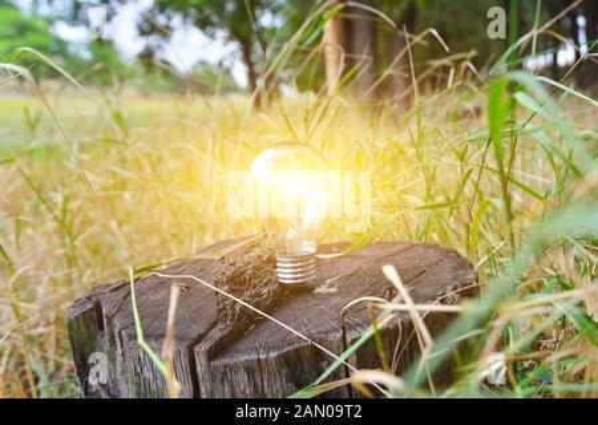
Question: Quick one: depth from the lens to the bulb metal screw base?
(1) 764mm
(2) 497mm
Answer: 2

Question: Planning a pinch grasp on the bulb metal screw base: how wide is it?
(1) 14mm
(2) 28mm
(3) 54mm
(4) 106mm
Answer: 2

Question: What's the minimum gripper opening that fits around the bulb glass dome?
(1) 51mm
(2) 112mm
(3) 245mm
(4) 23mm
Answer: 1

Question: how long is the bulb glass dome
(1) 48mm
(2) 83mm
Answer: 2

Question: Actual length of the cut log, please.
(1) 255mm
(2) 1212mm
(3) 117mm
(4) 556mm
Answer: 1

